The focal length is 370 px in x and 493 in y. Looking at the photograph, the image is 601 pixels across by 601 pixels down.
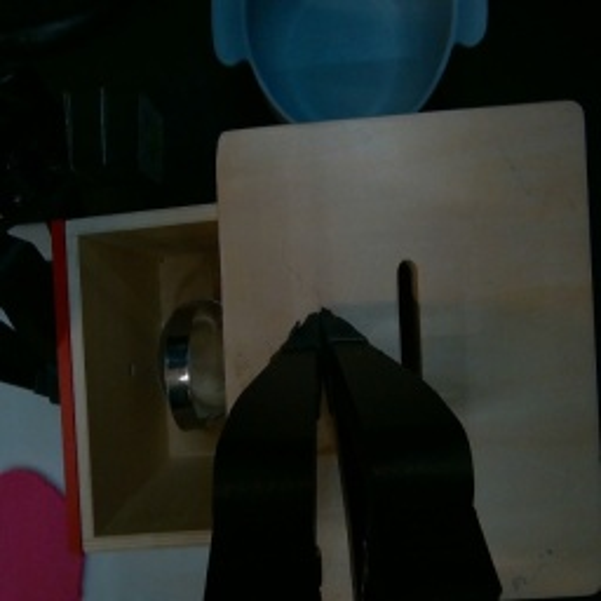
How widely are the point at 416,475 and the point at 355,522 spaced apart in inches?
1.55

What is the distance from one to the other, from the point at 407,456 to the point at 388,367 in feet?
0.097

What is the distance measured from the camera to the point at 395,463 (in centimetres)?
7.1

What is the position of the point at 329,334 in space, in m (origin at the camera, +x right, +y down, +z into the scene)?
(0.010, 0.008, 0.122)

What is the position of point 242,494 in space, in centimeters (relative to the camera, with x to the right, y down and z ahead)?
(-1.1, 2.8, 7.1)

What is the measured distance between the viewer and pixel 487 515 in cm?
13.8

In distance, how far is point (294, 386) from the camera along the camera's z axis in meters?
0.094

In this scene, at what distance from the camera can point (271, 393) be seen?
9.1 centimetres

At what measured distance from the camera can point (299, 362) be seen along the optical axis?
0.106 metres

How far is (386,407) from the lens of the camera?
83 mm

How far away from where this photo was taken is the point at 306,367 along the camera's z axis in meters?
0.103

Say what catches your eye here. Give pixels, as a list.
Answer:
- blue-grey bowl (348, 48)
- wooden box (447, 235)
- round metal cutter (188, 367)

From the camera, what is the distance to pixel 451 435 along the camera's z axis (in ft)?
0.241
